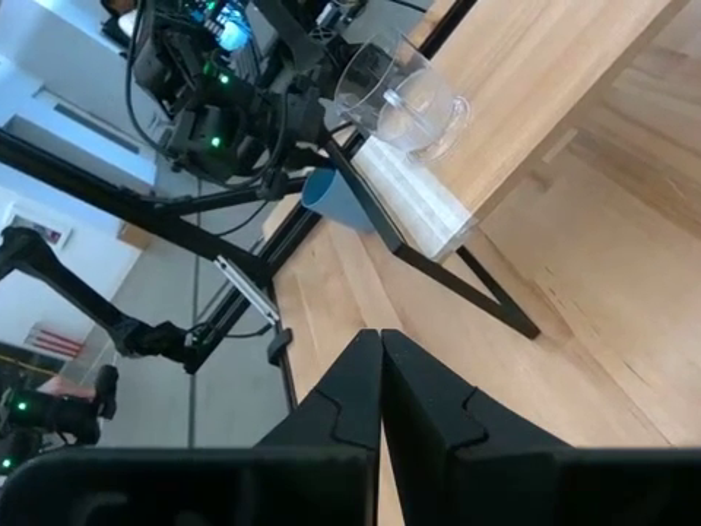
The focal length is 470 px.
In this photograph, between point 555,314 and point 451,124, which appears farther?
point 555,314

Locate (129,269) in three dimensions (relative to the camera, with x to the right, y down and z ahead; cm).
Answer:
(-247.2, 7.3, 520.8)

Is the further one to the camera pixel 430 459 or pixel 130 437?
pixel 130 437

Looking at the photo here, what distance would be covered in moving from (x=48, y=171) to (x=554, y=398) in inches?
27.57

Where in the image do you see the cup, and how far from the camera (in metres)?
(323, 190), 0.651 metres

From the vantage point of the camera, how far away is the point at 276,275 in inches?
33.53

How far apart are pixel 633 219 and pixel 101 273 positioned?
5.468 m

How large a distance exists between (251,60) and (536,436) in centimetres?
136.3

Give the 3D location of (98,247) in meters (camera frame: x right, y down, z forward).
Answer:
(-2.683, -0.164, 4.952)

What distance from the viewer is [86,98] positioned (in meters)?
4.651

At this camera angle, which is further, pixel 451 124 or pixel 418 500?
pixel 451 124

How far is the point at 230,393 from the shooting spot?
254.0 centimetres

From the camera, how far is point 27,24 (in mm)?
4241

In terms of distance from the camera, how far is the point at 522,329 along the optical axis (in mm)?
407

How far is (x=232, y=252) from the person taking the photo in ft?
2.667

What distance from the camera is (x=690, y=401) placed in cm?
31.0

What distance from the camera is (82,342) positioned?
16.359ft

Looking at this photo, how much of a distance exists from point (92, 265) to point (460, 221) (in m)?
5.420
